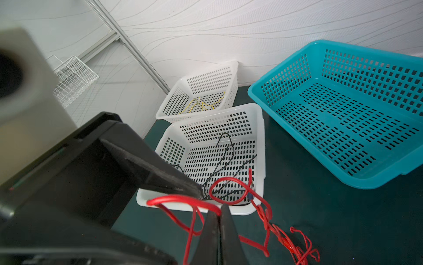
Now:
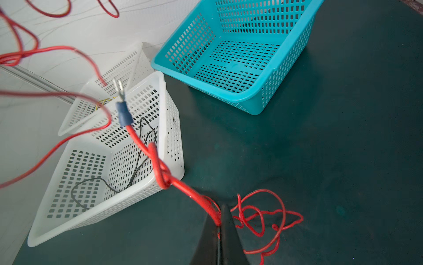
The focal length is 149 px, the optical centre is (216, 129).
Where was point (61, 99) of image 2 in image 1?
[157, 84]
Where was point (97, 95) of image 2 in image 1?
[185, 91]
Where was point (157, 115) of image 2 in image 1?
[237, 134]
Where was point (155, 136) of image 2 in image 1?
[234, 153]
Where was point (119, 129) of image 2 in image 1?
[202, 133]
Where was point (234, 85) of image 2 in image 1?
[325, 140]
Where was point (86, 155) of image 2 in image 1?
[174, 144]
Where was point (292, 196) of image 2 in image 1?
out of view
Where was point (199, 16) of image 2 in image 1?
[304, 58]
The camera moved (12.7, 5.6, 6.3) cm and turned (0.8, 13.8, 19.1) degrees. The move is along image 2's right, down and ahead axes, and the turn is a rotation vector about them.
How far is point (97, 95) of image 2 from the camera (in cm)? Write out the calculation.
Match in image 1: (185, 91)
Lens distortion: small
Corrected for the turn = (185, 91) rotated by (-0.8, -13.8, -19.1) degrees = (134, 109)
Parallax in x = 134 − 97 = 37 px
Pixels from centre = 134 − 216 = -82 px
Depth = (focal length × move right − pixels from centre × move ahead) ÷ parallax = (149 × 12.7 − (-82) × 6.3) ÷ 37 = (1892.3 − (-516.6)) ÷ 37 = 2408.9 ÷ 37 = 65.1 cm
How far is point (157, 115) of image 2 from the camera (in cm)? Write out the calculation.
Match in image 1: (237, 134)
Lens distortion: small
Corrected for the turn = (237, 134) rotated by (-0.8, -13.8, -19.1) degrees = (202, 135)
Parallax in x = 202 − 157 = 45 px
Pixels from centre = 202 − 216 = -14 px
Depth = (focal length × move right − pixels from centre × move ahead) ÷ parallax = (149 × 12.7 − (-14) × 6.3) ÷ 45 = (1892.3 − (-88.2)) ÷ 45 = 1980.5 ÷ 45 = 44.0 cm
